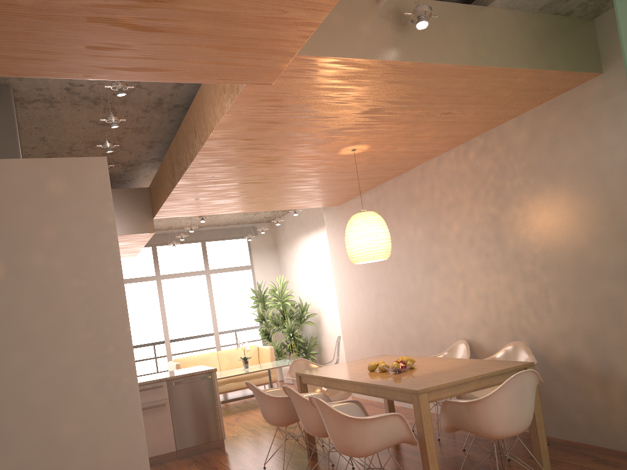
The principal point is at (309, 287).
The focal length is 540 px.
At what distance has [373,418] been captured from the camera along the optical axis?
11.2 ft

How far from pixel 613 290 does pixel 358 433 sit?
223 centimetres

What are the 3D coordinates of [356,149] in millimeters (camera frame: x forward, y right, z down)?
(4909, 429, -1258)

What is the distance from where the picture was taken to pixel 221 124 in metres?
3.77

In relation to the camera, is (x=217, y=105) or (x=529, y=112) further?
(x=529, y=112)

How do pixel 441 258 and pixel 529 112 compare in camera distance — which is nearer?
pixel 529 112

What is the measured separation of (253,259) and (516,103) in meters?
8.13

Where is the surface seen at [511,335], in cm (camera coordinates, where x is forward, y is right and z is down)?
(501, 187, 45)

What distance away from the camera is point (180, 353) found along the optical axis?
11.0 metres

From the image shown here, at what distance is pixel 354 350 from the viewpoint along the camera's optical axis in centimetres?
784

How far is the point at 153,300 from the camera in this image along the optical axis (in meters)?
10.9

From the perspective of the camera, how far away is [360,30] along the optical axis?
308cm

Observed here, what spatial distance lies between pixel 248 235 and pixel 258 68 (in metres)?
8.41

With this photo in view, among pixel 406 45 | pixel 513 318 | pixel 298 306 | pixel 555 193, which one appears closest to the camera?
pixel 406 45

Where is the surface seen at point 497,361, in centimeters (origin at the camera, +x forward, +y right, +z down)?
(414, 144, 57)

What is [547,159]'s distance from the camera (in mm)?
4409

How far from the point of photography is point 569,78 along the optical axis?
3892 mm

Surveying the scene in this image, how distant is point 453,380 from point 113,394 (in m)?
2.22

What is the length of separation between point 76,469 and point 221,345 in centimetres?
910

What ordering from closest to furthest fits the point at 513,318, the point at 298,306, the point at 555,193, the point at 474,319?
the point at 555,193, the point at 513,318, the point at 474,319, the point at 298,306

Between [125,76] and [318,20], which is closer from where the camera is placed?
[318,20]

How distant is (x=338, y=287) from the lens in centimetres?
805

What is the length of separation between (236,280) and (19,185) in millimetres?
9309
